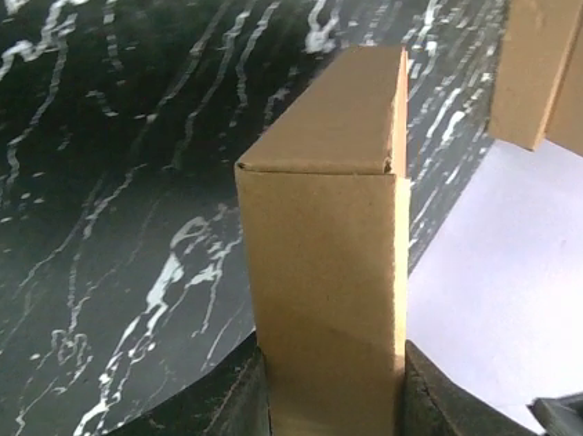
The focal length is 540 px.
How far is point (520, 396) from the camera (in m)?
0.754
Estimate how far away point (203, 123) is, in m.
0.216
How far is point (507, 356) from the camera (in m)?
0.765
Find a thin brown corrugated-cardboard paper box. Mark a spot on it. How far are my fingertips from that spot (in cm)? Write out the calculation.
Where the fingertips would meet: at (334, 345), depth ≈ 14.9 cm
Thin brown corrugated-cardboard paper box: at (546, 7), depth ≈ 45.5 cm
Ahead = object depth − fingertip depth = 45.5 − 14.9 = 30.6 cm
Right of the fingertips ≈ 17.6 cm
Down from the fingertips ≈ -24.8 cm
Distance = √(ahead² + right² + down²) = √(30.6² + 17.6² + (-24.8)²) = 43.1 cm
